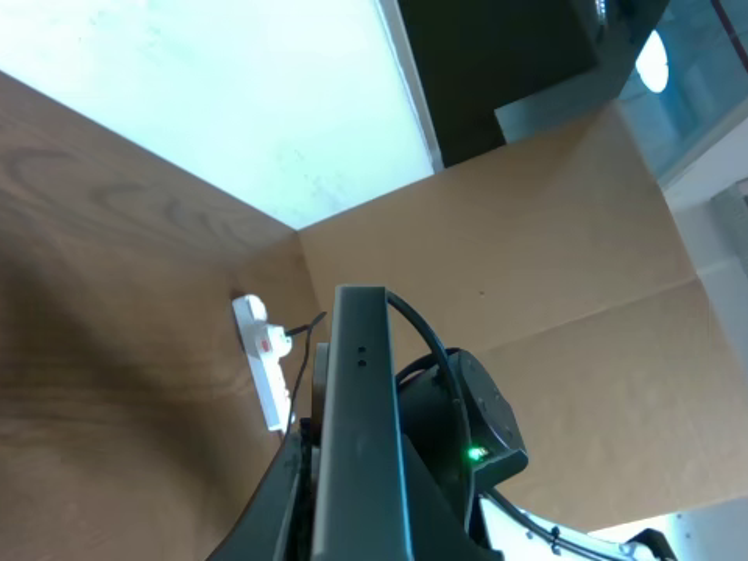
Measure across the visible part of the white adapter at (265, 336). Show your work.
Actual span ≈ 19.0 cm
Edges: (253, 295), (288, 414)
Span in pixels = √((288 − 253)² + (414 − 295)²) = 124 px
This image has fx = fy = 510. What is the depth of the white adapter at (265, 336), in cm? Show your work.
Depth = focal length × actual span / span in pixels = 510 × 19.0 / 124 = 78.1 cm
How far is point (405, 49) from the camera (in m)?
0.688
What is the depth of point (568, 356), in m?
1.017
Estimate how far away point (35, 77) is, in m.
0.508
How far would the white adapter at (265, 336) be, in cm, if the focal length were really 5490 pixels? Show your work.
Depth = focal length × actual span / span in pixels = 5490 × 19.0 / 124 = 841.2 cm
